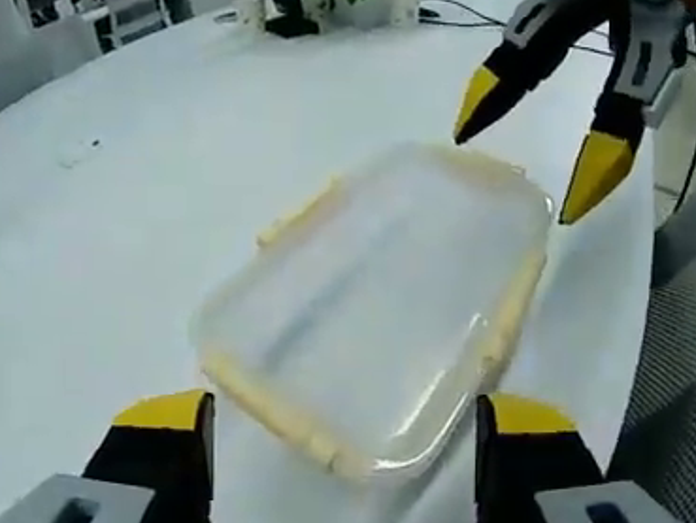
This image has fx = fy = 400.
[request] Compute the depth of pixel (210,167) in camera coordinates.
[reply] 35.8 centimeters.
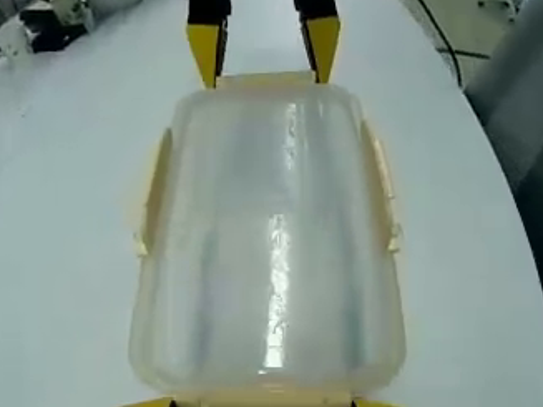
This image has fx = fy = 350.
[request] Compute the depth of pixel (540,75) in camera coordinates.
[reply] 27.8 centimeters.
